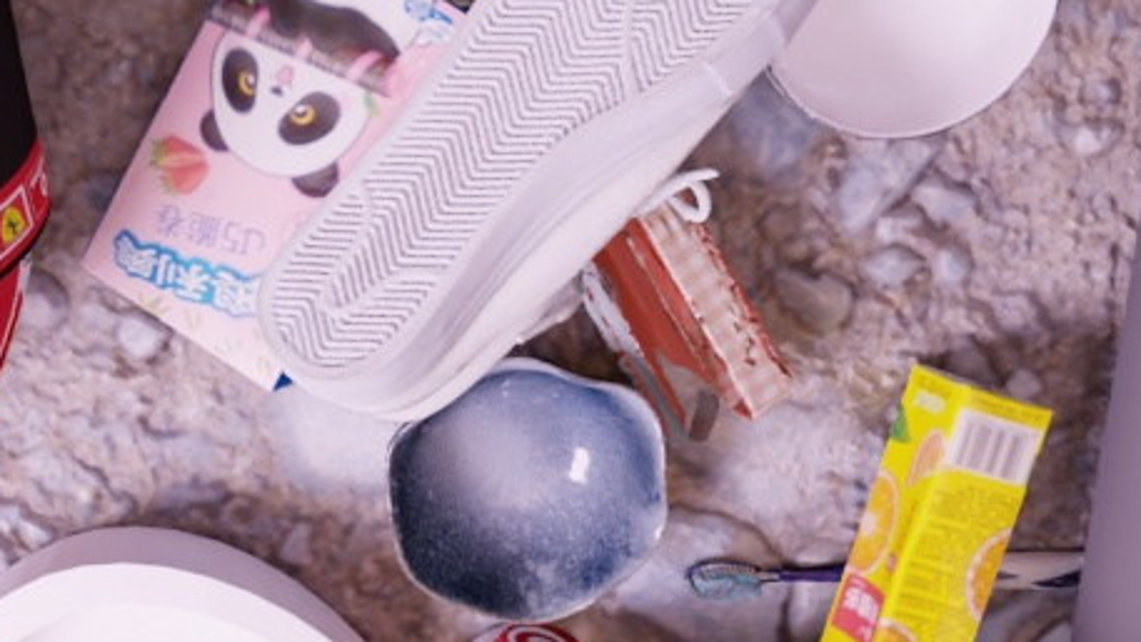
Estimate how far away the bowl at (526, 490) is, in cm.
88.1
